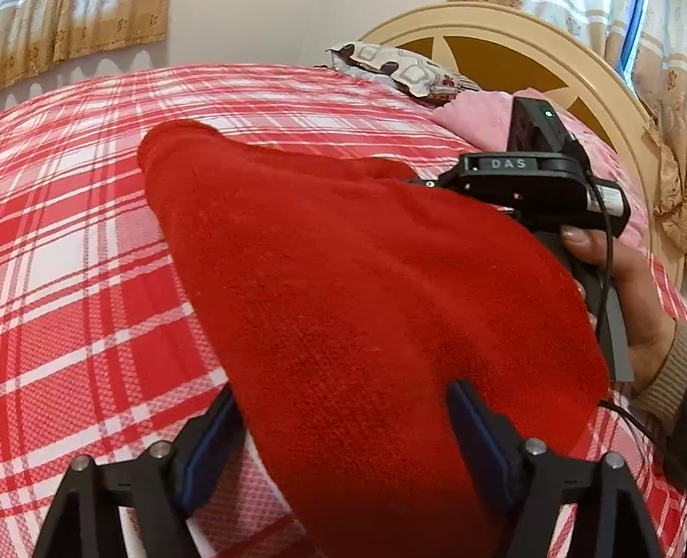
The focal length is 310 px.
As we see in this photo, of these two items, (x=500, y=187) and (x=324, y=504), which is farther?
(x=500, y=187)

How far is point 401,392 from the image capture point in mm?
92

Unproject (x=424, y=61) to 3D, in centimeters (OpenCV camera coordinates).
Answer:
(26.7, -73.6, 81.9)

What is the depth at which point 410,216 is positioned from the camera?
0.15 m

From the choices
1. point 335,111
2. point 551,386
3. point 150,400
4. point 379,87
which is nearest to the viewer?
point 150,400

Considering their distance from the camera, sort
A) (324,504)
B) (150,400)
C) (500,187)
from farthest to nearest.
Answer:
(500,187), (150,400), (324,504)

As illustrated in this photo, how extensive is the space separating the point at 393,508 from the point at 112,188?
27.6cm

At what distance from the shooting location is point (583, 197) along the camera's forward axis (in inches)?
5.52

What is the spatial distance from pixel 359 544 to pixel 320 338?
0.07 meters

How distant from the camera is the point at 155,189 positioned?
135mm

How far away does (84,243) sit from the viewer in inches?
5.68

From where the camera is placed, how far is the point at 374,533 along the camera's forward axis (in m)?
0.07

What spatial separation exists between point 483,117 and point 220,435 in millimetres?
755

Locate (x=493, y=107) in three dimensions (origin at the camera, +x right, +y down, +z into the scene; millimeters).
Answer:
(358, -422, 597)

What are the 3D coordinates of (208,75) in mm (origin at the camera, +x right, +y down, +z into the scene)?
(-354, -549, 631)

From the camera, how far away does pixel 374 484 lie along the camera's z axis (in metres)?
0.07

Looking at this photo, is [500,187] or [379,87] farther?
[379,87]

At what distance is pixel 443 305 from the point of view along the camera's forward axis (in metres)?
0.12

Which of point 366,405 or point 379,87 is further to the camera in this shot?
point 379,87

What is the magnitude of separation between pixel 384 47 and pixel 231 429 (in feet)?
4.08

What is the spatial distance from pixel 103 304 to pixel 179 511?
0.386 feet

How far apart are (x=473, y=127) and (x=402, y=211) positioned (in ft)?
1.97
